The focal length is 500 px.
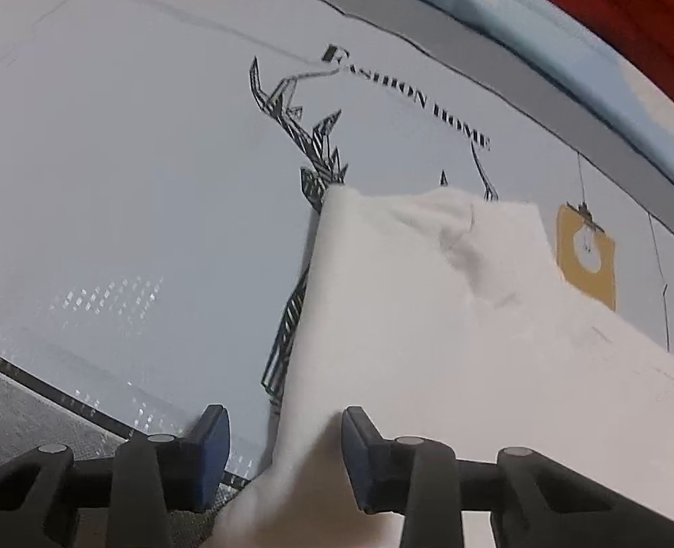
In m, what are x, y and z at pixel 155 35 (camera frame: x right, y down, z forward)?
(-0.105, -0.145, 0.260)

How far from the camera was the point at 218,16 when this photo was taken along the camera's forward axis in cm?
28.9

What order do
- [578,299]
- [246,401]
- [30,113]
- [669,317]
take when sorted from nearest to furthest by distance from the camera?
1. [246,401]
2. [30,113]
3. [578,299]
4. [669,317]

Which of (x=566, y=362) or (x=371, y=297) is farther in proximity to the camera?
(x=566, y=362)

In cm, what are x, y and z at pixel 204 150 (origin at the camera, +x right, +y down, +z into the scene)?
(-6.4, -6.1, 23.2)

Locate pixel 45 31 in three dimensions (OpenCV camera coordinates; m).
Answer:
(-0.169, -0.148, 0.233)

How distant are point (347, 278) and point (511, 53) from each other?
337 mm

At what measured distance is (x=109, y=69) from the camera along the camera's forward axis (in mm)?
235

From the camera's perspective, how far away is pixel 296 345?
0.628ft

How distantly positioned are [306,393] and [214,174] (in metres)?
0.113

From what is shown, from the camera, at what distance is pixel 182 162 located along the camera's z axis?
22.4cm

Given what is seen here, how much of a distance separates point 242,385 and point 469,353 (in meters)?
0.107

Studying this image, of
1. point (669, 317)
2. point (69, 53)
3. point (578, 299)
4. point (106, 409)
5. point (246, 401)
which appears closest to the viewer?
point (106, 409)

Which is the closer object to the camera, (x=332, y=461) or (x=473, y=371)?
(x=332, y=461)

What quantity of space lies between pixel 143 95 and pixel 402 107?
0.159 meters

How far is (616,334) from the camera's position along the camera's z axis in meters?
0.290

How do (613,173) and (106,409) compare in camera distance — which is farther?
(613,173)

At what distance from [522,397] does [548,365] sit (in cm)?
3.2

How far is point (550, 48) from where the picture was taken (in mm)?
431

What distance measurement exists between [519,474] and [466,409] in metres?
0.132

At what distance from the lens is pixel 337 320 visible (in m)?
0.199

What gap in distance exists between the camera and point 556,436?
233 millimetres

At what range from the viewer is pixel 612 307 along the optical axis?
300mm
